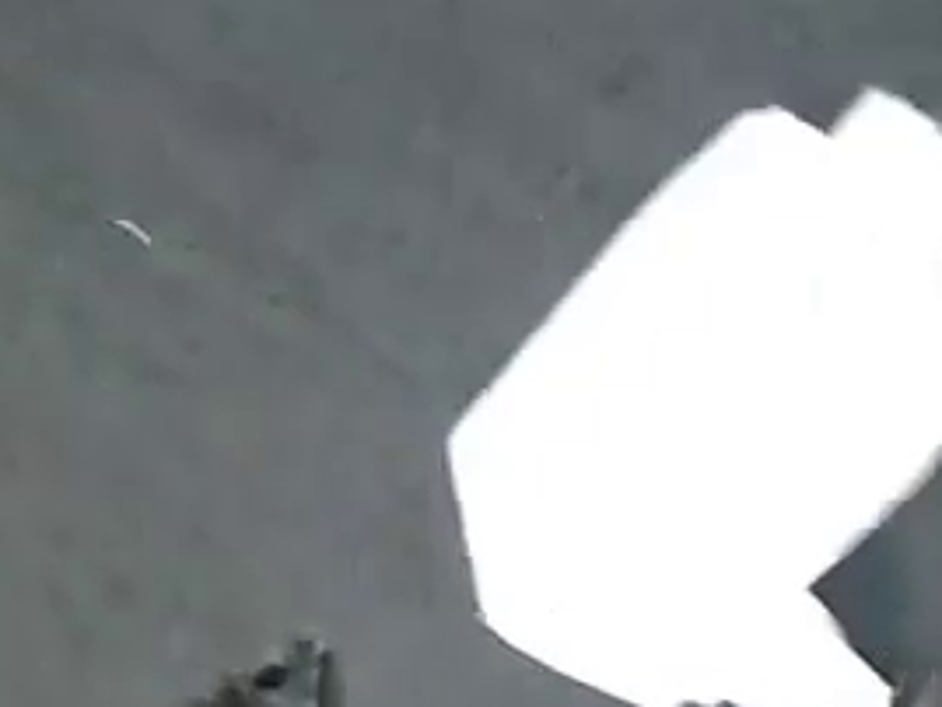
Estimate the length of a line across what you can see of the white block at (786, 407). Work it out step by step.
True size ≈ 4.4 cm
Opposite edges: (540, 323), (941, 461)
Size in pixels = √((941 - 540)² + (461 - 323)²) = 424 px
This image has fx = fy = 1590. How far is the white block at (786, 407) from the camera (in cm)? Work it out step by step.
Distance = focal length · true size / size in pixels = 1590 · 4.4 / 424 = 16.5 cm
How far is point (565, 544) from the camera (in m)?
0.172
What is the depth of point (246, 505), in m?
0.173
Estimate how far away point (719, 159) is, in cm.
14.9
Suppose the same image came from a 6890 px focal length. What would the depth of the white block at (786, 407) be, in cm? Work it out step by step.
Distance = focal length · true size / size in pixels = 6890 · 4.4 / 424 = 71.5 cm
